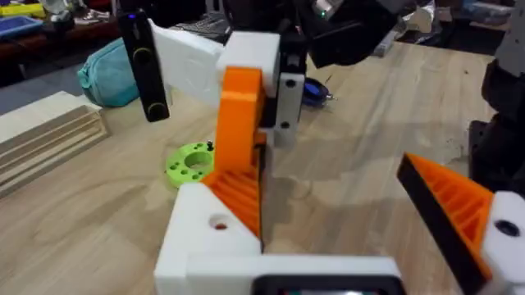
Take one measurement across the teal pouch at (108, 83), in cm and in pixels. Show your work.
Actual span ≈ 10.5 cm
Opposite edges: (97, 51), (116, 106)
Apparent span = √((116 - 97)² + (106 - 51)²) = 58 px
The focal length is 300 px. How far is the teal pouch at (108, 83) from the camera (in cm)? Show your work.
Distance = focal length × actual span / apparent span = 300 × 10.5 / 58 = 54.3 cm
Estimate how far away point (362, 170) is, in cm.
43.2
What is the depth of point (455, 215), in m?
0.12
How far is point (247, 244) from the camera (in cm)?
15.1
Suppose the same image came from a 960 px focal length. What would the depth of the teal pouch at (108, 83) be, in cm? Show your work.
Distance = focal length × actual span / apparent span = 960 × 10.5 / 58 = 173.8 cm
